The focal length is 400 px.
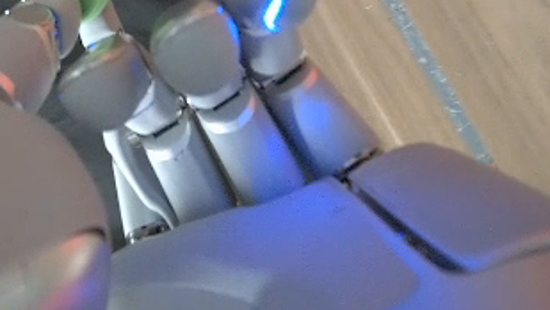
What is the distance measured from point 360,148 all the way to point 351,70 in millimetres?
371

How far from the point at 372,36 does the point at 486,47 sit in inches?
4.08

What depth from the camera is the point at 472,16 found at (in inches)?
11.95

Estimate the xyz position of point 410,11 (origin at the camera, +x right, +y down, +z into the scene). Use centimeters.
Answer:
(9.9, -10.4, 34.2)

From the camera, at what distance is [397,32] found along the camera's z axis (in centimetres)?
36.8

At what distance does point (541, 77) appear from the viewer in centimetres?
29.4

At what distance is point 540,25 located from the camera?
0.27 m

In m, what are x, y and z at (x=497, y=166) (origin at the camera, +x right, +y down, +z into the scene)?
(0.161, 0.005, 0.370)

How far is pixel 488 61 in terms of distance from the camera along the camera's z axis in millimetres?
317

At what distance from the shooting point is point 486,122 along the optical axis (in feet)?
1.16

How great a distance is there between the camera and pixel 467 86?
1.128 feet

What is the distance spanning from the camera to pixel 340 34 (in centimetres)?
43.3

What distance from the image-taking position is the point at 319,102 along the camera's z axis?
0.10 meters

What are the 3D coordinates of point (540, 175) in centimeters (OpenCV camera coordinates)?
(17.3, 1.0, 34.3)
